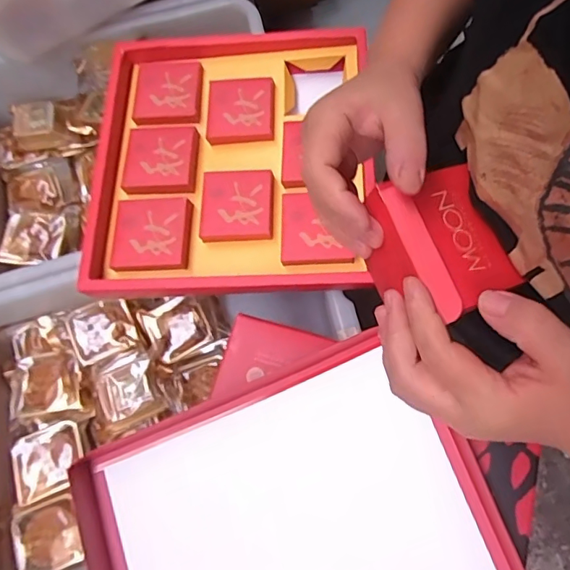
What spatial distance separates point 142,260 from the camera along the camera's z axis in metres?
0.624

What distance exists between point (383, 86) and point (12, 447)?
0.675 meters

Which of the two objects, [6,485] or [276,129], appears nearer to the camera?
[276,129]

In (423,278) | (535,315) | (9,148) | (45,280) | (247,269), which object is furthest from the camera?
(9,148)

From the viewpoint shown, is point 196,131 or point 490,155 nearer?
point 490,155

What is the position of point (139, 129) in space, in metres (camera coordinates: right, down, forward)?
(-0.189, -0.211, 0.672)

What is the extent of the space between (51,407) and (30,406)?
0.097 ft

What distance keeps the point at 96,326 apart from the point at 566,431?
0.619 metres

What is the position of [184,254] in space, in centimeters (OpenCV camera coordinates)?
(-11.7, -4.1, 62.6)

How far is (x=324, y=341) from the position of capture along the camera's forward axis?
545mm

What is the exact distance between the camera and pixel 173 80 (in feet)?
2.203

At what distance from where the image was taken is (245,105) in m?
0.638

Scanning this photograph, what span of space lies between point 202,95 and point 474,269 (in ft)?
1.652

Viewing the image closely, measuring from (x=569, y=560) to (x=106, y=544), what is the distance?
0.955 m

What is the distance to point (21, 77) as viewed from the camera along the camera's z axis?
85.8 centimetres

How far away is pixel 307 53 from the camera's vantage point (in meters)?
0.648

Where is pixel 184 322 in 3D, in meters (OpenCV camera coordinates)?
(-0.133, 0.046, 0.731)

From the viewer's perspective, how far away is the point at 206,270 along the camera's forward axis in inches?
24.85

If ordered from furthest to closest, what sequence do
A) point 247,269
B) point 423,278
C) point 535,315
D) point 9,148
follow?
point 9,148 → point 247,269 → point 423,278 → point 535,315

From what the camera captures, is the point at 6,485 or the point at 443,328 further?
the point at 6,485

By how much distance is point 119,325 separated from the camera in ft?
2.422

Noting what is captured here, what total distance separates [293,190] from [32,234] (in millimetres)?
409

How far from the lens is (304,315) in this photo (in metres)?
0.755
